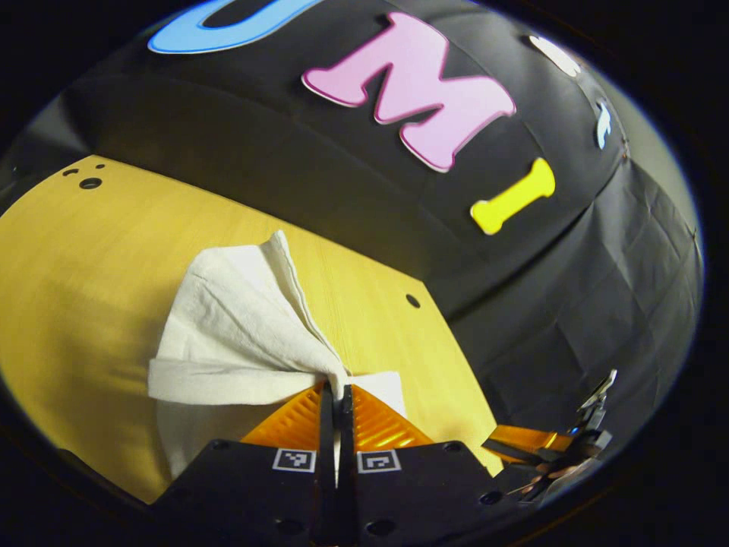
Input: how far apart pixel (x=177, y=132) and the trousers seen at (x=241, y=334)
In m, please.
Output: 0.440
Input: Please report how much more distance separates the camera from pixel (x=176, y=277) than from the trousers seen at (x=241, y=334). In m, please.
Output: 0.128
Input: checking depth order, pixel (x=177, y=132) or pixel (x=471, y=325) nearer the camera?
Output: pixel (x=177, y=132)
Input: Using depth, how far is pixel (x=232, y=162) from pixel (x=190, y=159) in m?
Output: 0.093
